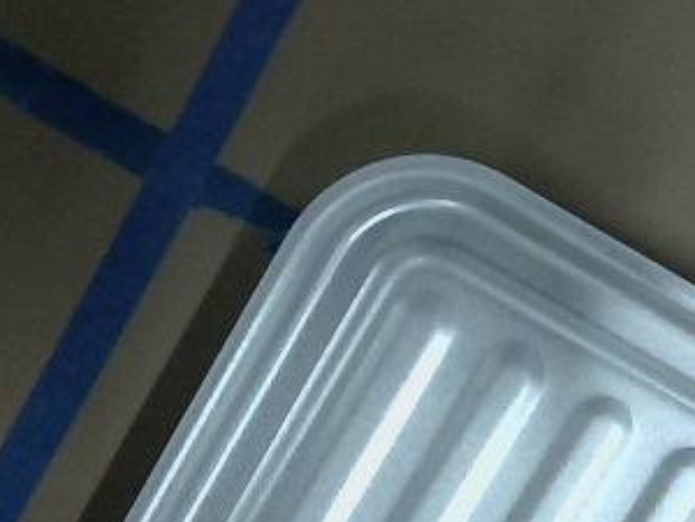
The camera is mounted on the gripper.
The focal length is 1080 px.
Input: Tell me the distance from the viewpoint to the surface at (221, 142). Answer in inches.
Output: 8.2 inches
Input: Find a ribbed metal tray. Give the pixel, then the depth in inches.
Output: (672, 451), 8.0 inches
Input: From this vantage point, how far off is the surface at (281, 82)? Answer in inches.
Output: 8.1 inches
